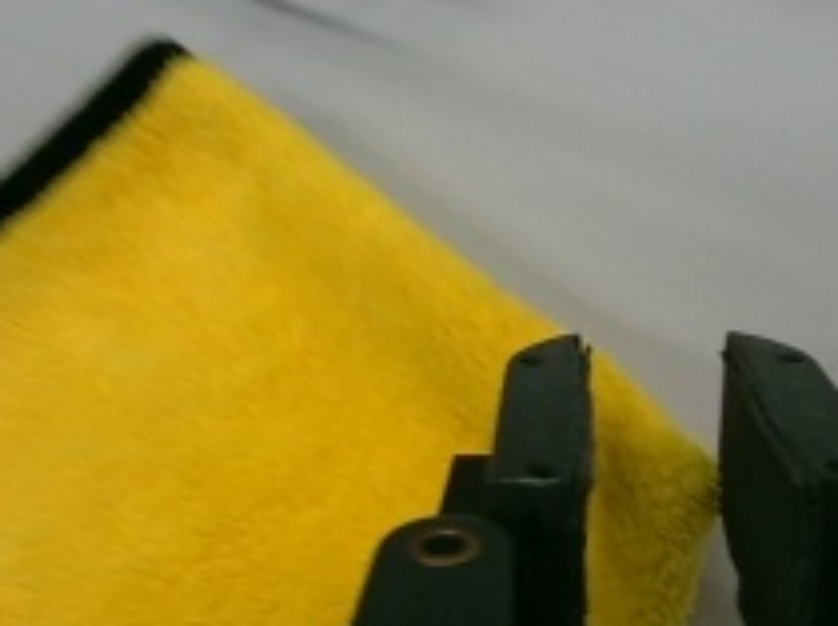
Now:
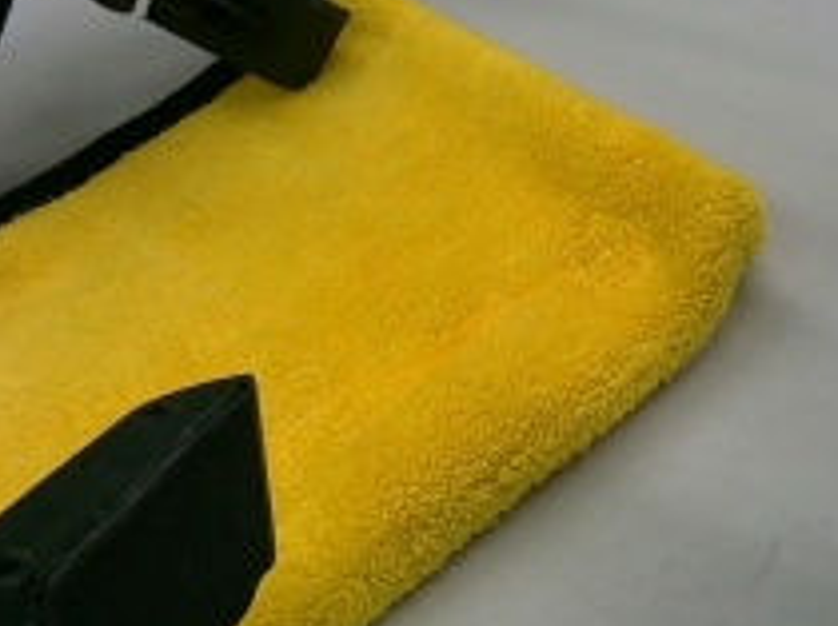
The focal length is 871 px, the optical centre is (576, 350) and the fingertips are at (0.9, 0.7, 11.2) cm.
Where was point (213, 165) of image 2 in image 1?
[7, 341]
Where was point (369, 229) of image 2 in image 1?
[210, 474]
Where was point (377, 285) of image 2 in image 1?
[220, 571]
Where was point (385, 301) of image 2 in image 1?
[231, 600]
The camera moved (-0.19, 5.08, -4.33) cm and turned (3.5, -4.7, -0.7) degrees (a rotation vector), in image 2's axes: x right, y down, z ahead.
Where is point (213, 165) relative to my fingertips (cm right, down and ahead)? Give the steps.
In image 1: (7, 341)
Lens distortion: small
Without the rotation = (7, 341) rotated by (-3.5, 4.7, 0.7) degrees = (103, 387)
Disparity in y = 387 - 165 = 222 px
Pixels from centre = 387 - 350 = 37 px
Depth = (focal length · move down - pixels from centre · move ahead) / disparity = (871 · 5.08 - 37 · (-4.33)) / 222 = (4424.68 - (-160.21)) / 222 = 4584.89 / 222 = 20.7 cm
Right of the camera = (x - centre x) · depth / focal length = (213 - 576) · 20.7 / 871 = -8.6 cm
Down from the camera = (y - centre y) · depth / focal length = (165 - 350) · 20.7 / 871 = -4.4 cm
From the fingertips = (right, down, depth) - fingertips = (-8.6, -4.4, 20.7) - (0.9, 0.7, 11.2) = (-9.5, -5.1, 9.5) cm
Between the fingers? no
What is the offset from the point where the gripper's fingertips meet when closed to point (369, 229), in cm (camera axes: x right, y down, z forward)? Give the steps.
In image 1: (210, 474)
Lens distortion: small
Without the rotation = (210, 474) rotated by (-3.5, 4.7, 0.7) degrees = (286, 520)
Disparity in y = 520 - 229 = 291 px
Pixels from centre = 520 - 350 = 170 px
Depth = (focal length · move down - pixels from centre · move ahead) / disparity = (871 · 5.08 - 170 · (-4.33)) / 291 = (4424.68 - (-736.1)) / 291 = 5160.78 / 291 = 17.7 cm
Right of the camera = (x - centre x) · depth / focal length = (369 - 576) · 17.7 / 871 = -4.2 cm
Down from the camera = (y - centre y) · depth / focal length = (229 - 350) · 17.7 / 871 = -2.5 cm
From the fingertips = (right, down, depth) - fingertips = (-4.2, -2.5, 17.7) - (0.9, 0.7, 11.2) = (-5.1, -3.2, 6.5) cm
Between the fingers? no
